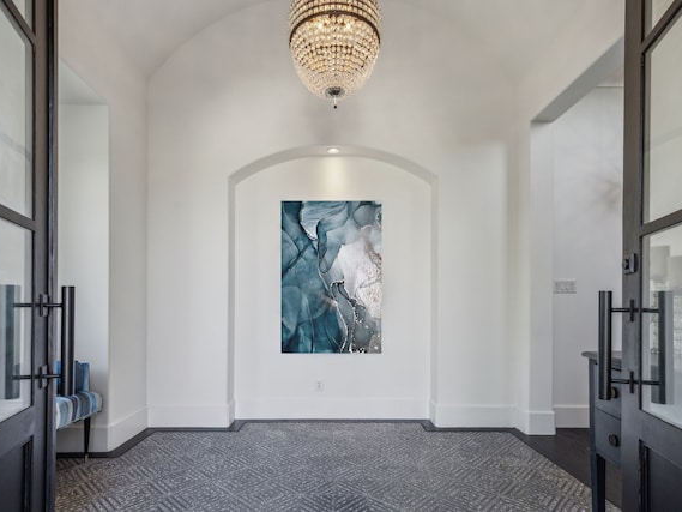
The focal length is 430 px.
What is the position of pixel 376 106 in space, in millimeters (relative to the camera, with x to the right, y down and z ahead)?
(312, -1312, 3782)

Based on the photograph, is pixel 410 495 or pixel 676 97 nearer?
pixel 676 97

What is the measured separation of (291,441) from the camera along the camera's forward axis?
3.37 m

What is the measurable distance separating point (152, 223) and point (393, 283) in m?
2.23

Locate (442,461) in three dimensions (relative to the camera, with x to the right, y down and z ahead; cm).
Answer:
(72, 145, 307)

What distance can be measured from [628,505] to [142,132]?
12.8 ft

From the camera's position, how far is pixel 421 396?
13.2ft

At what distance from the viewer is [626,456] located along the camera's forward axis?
1.53 metres

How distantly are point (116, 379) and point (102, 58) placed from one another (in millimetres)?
2343

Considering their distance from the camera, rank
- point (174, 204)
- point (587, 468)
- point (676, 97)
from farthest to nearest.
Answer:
1. point (174, 204)
2. point (587, 468)
3. point (676, 97)

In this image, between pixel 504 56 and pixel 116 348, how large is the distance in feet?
13.0

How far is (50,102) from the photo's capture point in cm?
153

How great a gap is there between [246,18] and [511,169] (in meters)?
2.67

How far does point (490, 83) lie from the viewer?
3848mm

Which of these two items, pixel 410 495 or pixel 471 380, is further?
pixel 471 380

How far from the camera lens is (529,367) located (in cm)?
359

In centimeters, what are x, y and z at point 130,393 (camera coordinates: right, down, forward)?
(-168, 110, 338)

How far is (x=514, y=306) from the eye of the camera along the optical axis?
3806 mm

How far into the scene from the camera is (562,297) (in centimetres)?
394

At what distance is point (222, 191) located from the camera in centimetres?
373

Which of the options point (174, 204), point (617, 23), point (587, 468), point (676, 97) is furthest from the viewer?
point (174, 204)

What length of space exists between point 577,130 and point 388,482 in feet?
11.2

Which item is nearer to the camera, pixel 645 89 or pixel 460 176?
pixel 645 89
